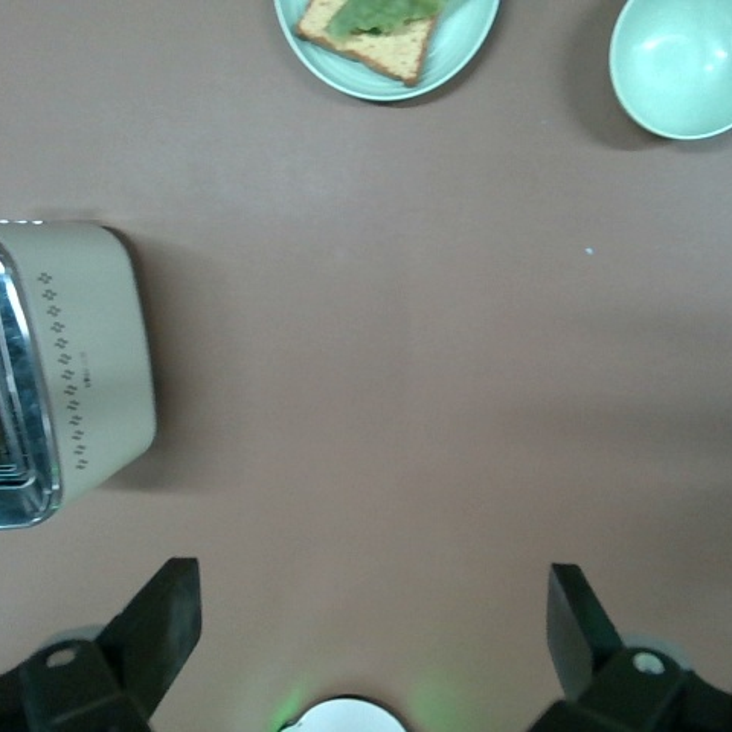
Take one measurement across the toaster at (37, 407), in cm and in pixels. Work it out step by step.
Real size ≈ 25.6 cm
Endpoints: (37, 221), (37, 522)
Size in pixels = 522 − 221 = 301 px
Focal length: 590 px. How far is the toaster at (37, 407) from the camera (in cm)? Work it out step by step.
Distance from the camera = focal length × real size / size in pixels = 590 × 25.6 / 301 = 50.2 cm
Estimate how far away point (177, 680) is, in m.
0.72
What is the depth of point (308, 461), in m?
0.64
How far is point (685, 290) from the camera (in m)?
0.56
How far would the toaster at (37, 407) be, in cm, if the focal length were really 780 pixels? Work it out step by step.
Distance from the camera = focal length × real size / size in pixels = 780 × 25.6 / 301 = 66.3 cm
